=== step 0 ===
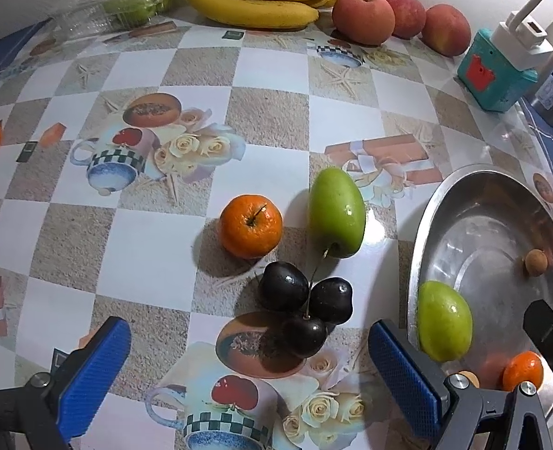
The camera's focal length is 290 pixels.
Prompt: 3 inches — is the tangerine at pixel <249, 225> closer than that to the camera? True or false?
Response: false

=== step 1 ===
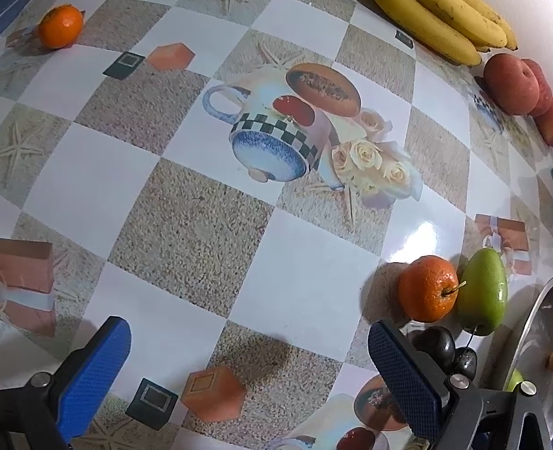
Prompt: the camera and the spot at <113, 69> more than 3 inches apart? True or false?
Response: true

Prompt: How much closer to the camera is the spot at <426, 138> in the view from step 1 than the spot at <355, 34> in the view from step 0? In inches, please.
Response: 3.0 inches

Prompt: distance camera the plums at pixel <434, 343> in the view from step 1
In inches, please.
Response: 5.2 inches

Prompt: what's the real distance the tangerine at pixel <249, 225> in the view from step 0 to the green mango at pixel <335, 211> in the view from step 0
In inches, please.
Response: 1.9 inches

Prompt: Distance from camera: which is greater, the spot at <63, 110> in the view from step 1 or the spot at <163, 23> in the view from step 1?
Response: the spot at <163, 23> in the view from step 1

